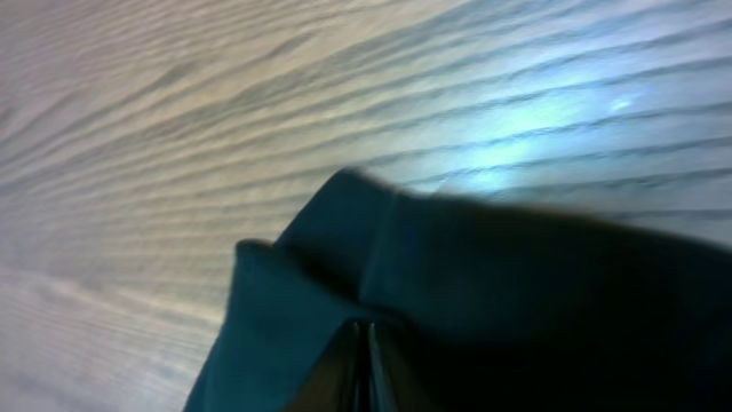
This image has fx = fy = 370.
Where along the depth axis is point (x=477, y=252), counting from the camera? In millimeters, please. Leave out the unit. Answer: 126
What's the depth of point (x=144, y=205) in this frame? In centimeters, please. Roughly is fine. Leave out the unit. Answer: 20
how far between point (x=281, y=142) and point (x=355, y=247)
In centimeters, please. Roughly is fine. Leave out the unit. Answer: 6
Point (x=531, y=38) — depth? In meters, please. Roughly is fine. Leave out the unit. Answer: 0.12
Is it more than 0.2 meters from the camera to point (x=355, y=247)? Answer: no
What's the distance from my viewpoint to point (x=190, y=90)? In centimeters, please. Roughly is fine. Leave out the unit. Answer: 18
